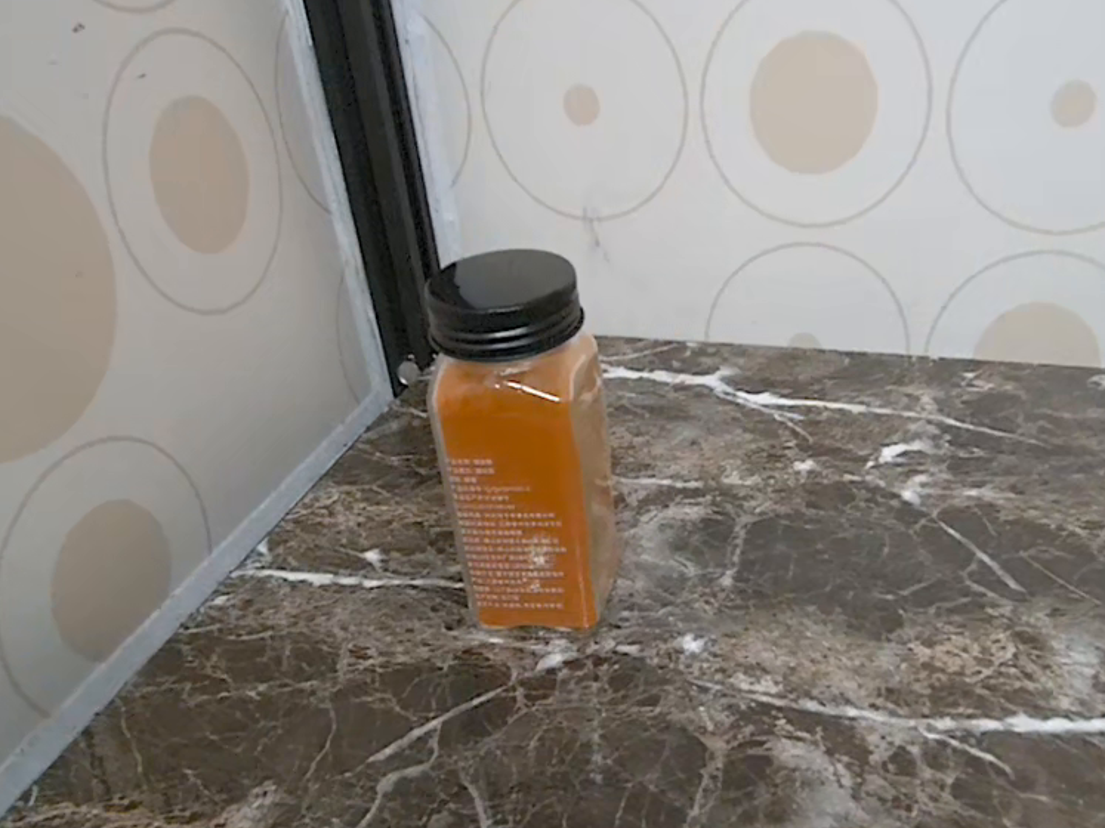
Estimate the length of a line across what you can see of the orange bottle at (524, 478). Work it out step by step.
Real size ≈ 10.7 cm
Edge pixels: (503, 249), (538, 628)
Apparent size = √((538 − 503)² + (628 − 249)²) = 381 px
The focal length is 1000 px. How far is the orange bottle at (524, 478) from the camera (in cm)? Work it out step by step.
Distance from the camera = focal length × real size ÷ apparent size = 1000 × 10.7 ÷ 381 = 28.1 cm
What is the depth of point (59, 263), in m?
0.347
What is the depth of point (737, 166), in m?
0.473
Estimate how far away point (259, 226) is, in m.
0.445
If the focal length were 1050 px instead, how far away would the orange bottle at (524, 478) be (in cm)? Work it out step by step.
Distance from the camera = focal length × real size ÷ apparent size = 1050 × 10.7 ÷ 381 = 29.5 cm
